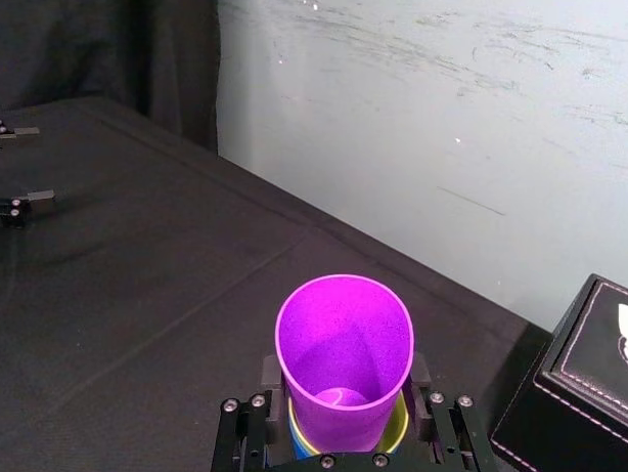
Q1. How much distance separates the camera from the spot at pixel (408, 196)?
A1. The camera is 73.7 cm from the spot at pixel (408, 196).

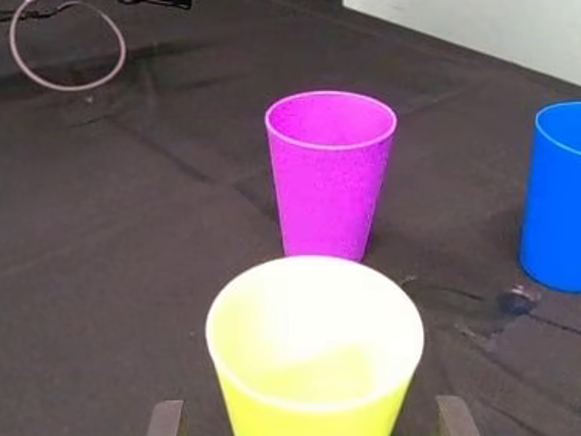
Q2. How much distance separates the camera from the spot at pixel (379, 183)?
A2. The camera is 30.2 cm from the spot at pixel (379, 183).

